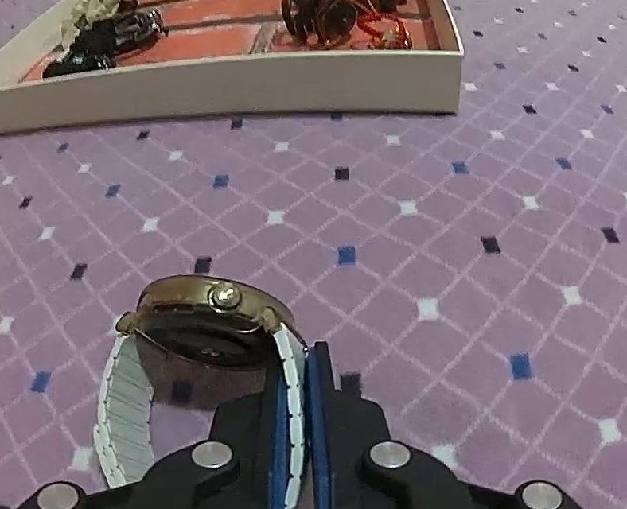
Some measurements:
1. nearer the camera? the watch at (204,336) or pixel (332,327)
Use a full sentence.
For the watch at (204,336) versus pixel (332,327), closer to the camera is the watch at (204,336).
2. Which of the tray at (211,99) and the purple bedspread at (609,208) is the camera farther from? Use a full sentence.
Between the tray at (211,99) and the purple bedspread at (609,208), the one lying at greater depth is the tray.
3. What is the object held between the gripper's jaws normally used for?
Telling the time
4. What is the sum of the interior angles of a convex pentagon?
The interior angles of a convex pentagon sum to 540 degrees.
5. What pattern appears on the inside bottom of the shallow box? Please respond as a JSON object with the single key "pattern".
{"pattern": "brick"}
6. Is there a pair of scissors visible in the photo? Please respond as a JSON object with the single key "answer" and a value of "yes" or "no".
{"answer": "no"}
